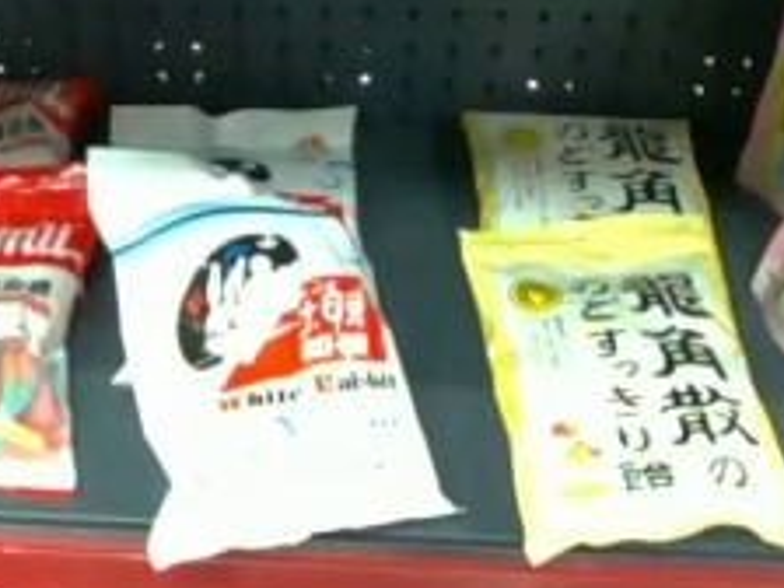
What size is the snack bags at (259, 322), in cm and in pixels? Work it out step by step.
True span ≈ 16.2 cm
Opposite edges: (231, 177), (302, 541)
Span in the image = sqrt((302 - 231)^2 + (541 - 177)^2) = 371 px
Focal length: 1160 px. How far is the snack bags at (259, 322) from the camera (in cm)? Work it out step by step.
Depth = focal length * true span / span in the image = 1160 * 16.2 / 371 = 50.7 cm
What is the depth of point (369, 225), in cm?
57.6
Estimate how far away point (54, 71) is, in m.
0.621
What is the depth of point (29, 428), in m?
0.485
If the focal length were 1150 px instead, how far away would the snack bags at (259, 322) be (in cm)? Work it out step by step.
Depth = focal length * true span / span in the image = 1150 * 16.2 / 371 = 50.2 cm
